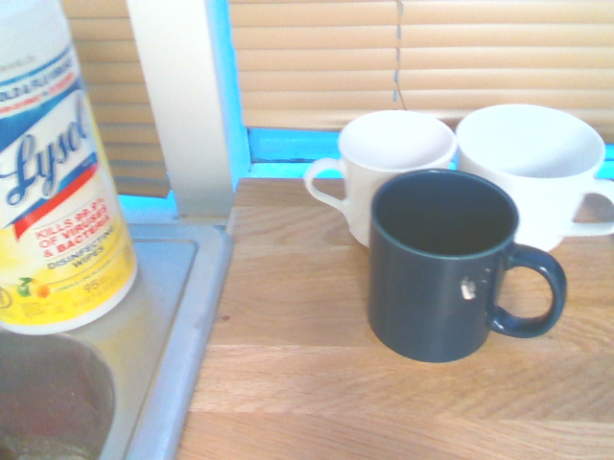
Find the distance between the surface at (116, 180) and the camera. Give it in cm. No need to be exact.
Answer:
63 centimetres
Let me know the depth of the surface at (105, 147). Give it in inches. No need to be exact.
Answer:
24 inches
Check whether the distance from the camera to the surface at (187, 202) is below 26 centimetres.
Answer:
no
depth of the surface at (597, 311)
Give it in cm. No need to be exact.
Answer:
40 centimetres
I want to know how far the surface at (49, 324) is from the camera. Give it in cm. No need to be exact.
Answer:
38 centimetres
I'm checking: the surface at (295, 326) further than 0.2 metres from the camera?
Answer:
yes
